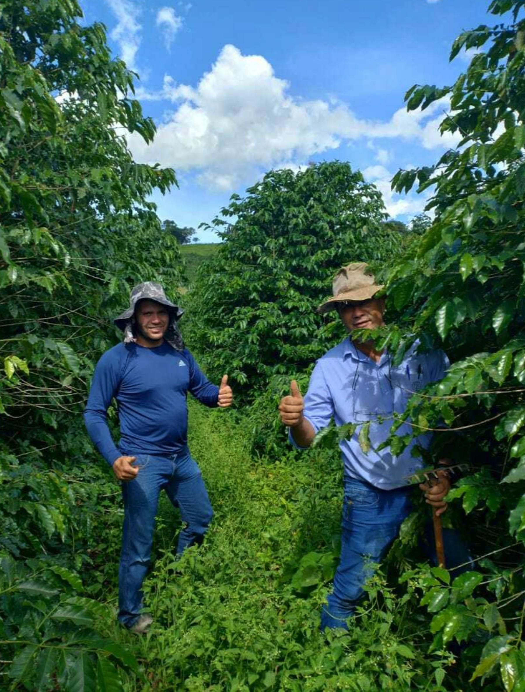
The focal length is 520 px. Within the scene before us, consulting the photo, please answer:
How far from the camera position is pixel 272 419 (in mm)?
6016

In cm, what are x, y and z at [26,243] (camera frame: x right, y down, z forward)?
(-161, -70, 352)

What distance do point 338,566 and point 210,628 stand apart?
2.32ft

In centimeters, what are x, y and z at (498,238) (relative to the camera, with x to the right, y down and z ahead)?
(88, -40, 193)

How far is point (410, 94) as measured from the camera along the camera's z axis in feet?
9.09

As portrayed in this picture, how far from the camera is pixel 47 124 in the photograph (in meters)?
2.64

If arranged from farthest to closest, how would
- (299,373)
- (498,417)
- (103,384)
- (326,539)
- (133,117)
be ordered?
(299,373)
(133,117)
(326,539)
(103,384)
(498,417)

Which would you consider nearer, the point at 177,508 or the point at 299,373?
the point at 177,508

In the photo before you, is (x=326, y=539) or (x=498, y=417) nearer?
(x=498, y=417)

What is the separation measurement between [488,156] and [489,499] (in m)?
1.18

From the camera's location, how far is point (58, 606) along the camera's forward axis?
1519mm

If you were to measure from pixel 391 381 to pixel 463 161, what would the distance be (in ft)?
3.45

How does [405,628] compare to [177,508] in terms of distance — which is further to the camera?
[177,508]

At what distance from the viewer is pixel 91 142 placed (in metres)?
4.40

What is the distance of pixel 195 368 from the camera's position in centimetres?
362

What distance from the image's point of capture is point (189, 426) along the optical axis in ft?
24.6

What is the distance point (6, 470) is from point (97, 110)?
3525 mm

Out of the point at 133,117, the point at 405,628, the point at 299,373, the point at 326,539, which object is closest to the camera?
the point at 405,628

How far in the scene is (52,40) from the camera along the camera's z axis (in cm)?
406

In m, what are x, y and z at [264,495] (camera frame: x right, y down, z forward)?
(0.02, 1.40, 4.83)

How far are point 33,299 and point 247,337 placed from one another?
3.09m

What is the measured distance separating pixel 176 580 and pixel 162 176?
3.35m

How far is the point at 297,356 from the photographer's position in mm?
6309
